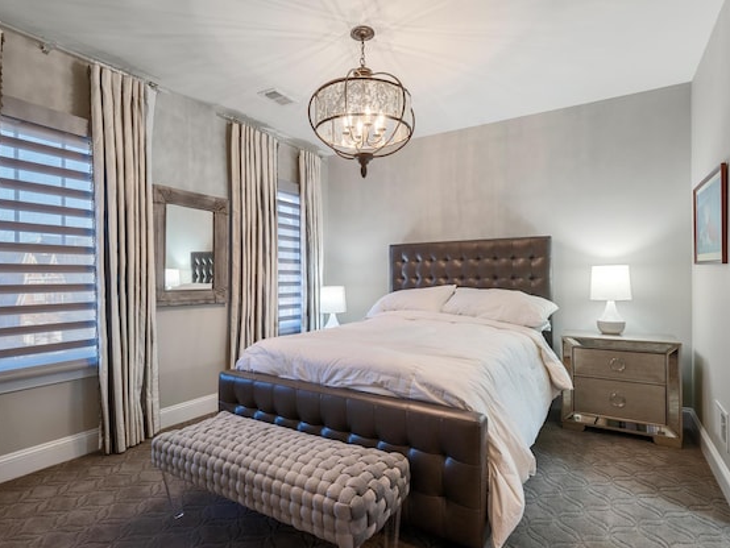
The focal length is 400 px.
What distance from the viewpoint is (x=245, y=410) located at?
7.93 feet

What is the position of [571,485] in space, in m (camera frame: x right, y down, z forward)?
(1.20, 1.23, 2.29)

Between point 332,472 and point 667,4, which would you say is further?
point 667,4

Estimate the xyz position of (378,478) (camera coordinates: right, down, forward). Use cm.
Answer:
(5, 80, 155)

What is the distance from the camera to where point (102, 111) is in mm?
2815

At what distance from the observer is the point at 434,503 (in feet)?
5.68

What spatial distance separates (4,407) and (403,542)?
2.49 m

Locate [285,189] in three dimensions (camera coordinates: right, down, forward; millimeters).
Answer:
(-866, -926, 4354)

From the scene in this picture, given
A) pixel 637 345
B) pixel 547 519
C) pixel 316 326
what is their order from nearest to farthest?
pixel 547 519 < pixel 637 345 < pixel 316 326

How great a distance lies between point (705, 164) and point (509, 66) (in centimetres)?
150

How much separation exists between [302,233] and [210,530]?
308cm

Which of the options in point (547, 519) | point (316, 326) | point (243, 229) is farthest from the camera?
point (316, 326)

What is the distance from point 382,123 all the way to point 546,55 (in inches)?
54.2

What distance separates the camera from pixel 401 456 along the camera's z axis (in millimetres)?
1733

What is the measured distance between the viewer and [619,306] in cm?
339

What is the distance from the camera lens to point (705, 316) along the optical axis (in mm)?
2689

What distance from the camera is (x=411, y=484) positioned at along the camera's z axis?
179 centimetres

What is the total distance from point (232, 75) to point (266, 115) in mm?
772

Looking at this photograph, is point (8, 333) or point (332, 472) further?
point (8, 333)

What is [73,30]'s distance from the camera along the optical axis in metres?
2.51

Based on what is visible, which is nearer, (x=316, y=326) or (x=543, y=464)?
(x=543, y=464)

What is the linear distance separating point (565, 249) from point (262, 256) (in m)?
2.88

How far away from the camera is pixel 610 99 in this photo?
3414mm
